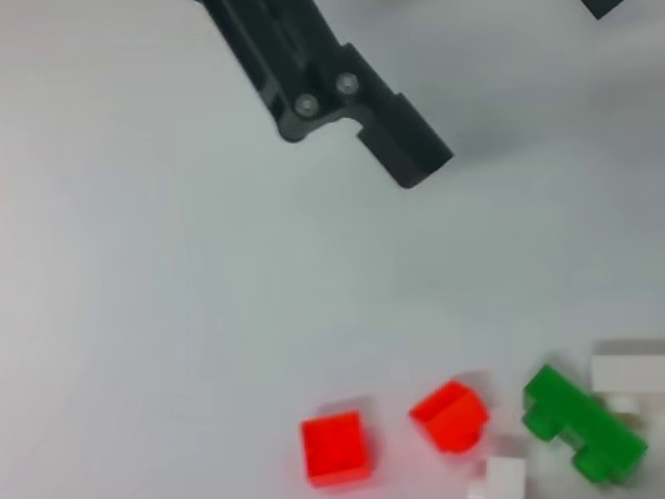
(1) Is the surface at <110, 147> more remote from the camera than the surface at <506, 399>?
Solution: Yes
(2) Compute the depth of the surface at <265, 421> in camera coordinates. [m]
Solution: 0.257 meters
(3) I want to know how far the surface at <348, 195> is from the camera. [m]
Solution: 0.286 meters
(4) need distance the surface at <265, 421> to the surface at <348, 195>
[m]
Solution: 0.072 meters
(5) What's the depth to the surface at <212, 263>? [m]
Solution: 0.283 meters
